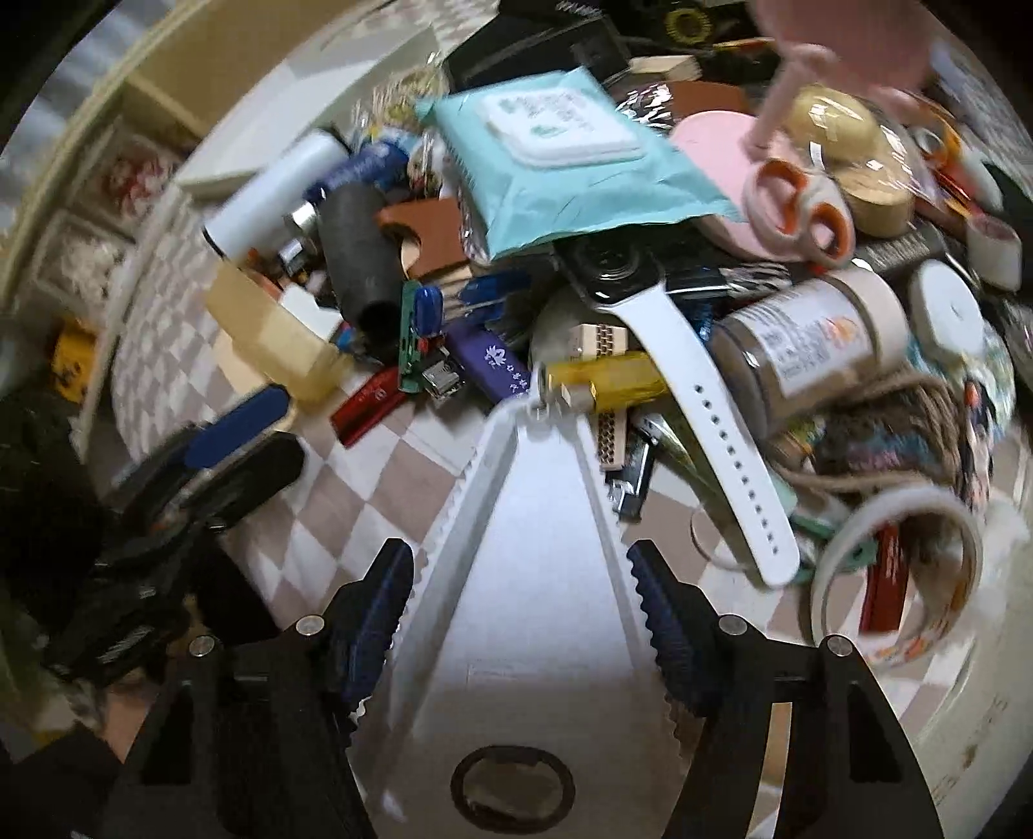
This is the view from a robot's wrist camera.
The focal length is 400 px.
Please provide the camera-relative position of the white watch as an (x, y, z) triple in cm, using the convention x forward, y right, z down.
[14.2, 6.8, -2.1]
Where in 3D space is the spice jar, relative to the camera? Use the camera axes x forward, y right, z down and give the answer in cm.
[11.0, 10.4, -4.0]
Can you work out the 3D position of the yellow lighter relative to the camera? Please use x forward, y right, z down and give the numbers in cm.
[14.5, 3.2, -2.2]
